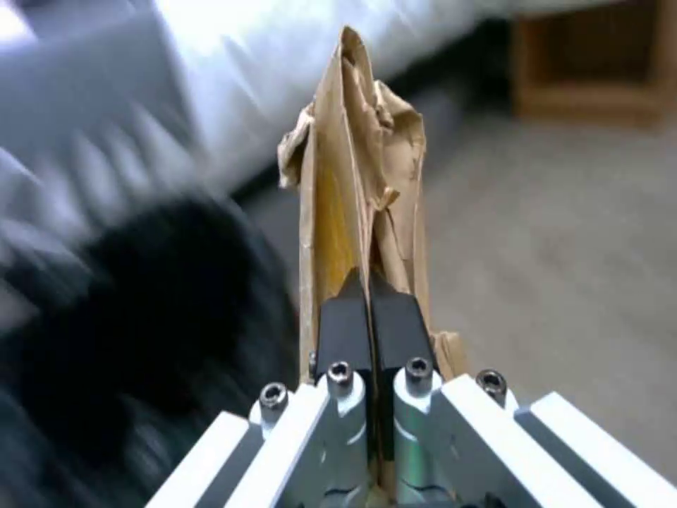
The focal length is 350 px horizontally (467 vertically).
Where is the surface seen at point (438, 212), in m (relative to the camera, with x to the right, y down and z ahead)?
(0.273, -0.079, 0.957)

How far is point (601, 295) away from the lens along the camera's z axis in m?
0.608

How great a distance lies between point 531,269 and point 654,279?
7.48 inches

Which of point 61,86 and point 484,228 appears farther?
point 484,228

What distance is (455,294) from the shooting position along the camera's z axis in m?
0.713

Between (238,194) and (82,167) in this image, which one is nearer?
(82,167)

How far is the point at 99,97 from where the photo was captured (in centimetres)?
57.3

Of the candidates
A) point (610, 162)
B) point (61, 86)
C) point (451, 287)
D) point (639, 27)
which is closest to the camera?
point (61, 86)

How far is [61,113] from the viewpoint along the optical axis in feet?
1.811

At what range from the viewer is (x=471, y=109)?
4.049 feet

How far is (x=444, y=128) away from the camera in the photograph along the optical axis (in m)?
1.154

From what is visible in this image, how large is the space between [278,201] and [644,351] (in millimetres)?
716

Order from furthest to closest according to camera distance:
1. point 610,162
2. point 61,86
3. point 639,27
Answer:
point 639,27 → point 610,162 → point 61,86

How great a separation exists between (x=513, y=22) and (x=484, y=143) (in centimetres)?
30.9

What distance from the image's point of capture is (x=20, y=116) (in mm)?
529

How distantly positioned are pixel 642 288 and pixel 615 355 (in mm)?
145

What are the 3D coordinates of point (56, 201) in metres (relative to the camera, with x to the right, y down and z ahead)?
(-0.462, -0.060, 0.565)

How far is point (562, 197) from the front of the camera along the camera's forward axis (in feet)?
2.770

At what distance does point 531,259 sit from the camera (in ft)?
2.366

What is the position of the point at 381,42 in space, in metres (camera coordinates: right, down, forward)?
(0.102, -0.375, 0.839)

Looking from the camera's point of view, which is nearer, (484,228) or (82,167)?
(82,167)

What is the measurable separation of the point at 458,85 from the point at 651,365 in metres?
0.843

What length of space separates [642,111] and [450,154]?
513 millimetres
